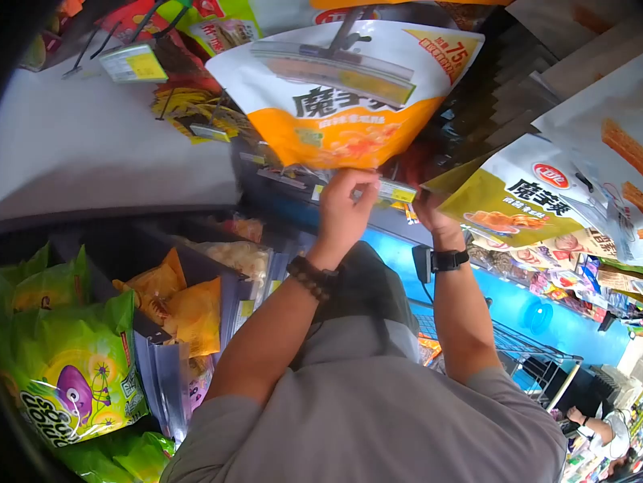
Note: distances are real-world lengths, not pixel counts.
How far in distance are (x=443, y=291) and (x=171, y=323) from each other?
46.5 cm

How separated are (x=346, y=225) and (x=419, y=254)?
157 mm

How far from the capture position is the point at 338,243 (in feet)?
1.253

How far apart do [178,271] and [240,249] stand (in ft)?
0.677

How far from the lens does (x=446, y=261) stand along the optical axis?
15.55 inches

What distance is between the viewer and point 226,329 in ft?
1.516

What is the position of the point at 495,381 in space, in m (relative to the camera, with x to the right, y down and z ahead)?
(0.250, 0.208, 0.253)

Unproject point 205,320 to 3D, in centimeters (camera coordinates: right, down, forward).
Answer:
(-20.8, 13.7, 38.8)

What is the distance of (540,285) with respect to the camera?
103.7 cm

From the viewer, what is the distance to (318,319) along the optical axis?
0.541 meters

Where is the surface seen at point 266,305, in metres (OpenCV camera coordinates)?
(-0.088, 0.100, 0.378)

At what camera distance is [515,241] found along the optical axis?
302 mm

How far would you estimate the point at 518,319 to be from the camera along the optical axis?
134.2cm

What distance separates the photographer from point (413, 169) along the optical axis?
0.361m

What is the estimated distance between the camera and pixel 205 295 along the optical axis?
38.7 centimetres
